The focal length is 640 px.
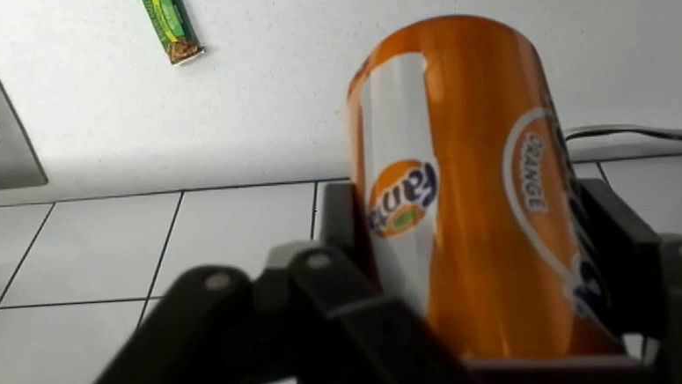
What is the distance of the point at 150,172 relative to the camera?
951 mm

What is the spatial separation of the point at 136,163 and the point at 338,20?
37.4 centimetres

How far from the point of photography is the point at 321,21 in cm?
78.3

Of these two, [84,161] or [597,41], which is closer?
[597,41]

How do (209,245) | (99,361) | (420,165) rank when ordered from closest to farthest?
(420,165)
(99,361)
(209,245)

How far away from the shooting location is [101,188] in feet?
3.193

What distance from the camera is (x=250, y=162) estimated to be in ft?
3.067

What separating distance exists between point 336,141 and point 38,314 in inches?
17.48

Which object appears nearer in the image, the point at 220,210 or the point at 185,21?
the point at 185,21

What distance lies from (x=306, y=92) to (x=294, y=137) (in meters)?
0.080

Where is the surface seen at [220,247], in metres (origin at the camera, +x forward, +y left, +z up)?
(0.874, 0.162, -0.073)

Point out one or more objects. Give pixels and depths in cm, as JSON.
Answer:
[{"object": "orange-and-white Fanta can", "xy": [473, 190], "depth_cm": 13.9}]

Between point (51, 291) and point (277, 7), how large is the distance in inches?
18.50

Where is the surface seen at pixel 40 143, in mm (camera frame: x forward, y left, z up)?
(918, 428, 70)

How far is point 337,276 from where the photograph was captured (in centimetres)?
11.8

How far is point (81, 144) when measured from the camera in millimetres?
918

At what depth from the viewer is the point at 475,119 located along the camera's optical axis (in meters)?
0.148

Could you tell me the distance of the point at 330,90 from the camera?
84.9 cm
